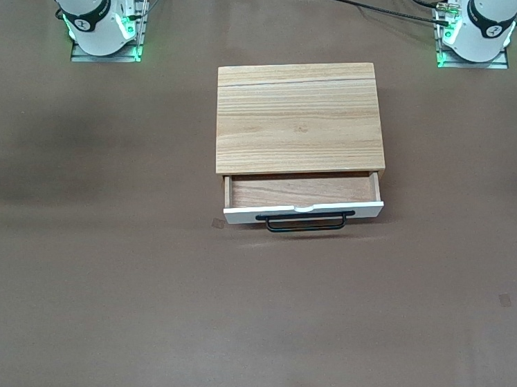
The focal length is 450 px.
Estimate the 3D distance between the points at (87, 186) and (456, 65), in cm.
104.3
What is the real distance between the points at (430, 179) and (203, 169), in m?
0.58
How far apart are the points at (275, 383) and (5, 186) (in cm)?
83.4
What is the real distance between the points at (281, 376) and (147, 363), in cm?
29.9
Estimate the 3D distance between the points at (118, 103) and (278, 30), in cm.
49.0
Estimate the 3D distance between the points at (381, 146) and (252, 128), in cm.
27.2
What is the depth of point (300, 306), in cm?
104.5
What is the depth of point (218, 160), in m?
0.93
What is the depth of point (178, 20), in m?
1.31
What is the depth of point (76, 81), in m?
1.25
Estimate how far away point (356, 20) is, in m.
1.30
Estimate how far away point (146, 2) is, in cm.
133.3
